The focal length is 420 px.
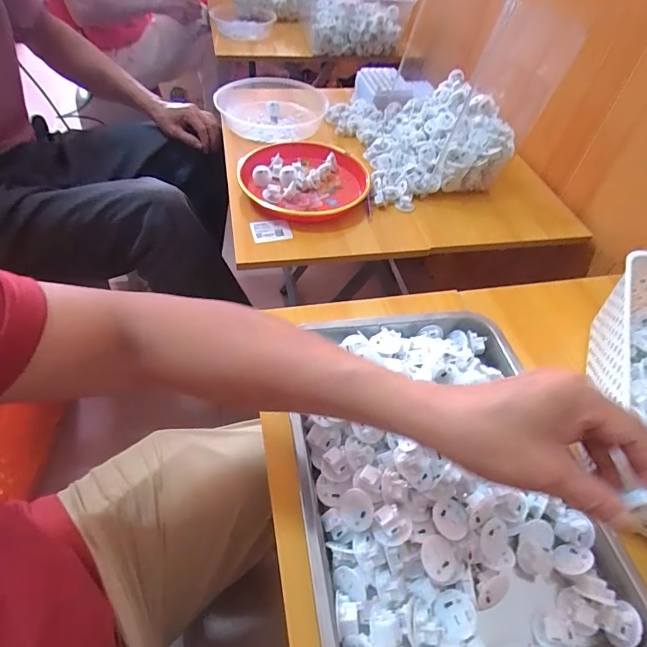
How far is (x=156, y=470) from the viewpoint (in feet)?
1.469

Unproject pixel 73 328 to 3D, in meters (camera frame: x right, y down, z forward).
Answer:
(-0.176, 0.004, 0.295)

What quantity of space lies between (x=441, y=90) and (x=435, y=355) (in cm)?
65.3

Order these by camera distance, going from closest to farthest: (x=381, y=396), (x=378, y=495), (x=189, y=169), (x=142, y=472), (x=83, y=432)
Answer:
(x=381, y=396) < (x=378, y=495) < (x=142, y=472) < (x=83, y=432) < (x=189, y=169)

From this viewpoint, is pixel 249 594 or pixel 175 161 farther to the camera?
pixel 175 161

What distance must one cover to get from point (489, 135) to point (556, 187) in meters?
0.220

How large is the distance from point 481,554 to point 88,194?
731mm

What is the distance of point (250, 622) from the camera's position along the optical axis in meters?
0.740

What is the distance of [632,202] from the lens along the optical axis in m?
0.659

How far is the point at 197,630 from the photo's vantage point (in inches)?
29.12

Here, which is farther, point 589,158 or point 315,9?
point 315,9

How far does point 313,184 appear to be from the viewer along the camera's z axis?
726 millimetres

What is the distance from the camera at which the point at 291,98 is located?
38.72 inches

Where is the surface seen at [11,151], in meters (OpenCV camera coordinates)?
(-0.557, -0.307, 0.748)

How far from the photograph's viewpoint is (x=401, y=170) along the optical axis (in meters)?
0.748

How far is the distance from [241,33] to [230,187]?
63.4cm

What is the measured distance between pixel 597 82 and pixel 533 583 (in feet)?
2.419

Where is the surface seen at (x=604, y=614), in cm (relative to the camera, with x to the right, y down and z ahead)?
(22.5, 23.4, 33.6)

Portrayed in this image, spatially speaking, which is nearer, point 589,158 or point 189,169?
point 589,158

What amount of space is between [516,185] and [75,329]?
806 millimetres

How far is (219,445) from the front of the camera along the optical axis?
0.487 metres

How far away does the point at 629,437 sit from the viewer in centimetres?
23.6

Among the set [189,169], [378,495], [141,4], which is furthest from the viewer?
[141,4]
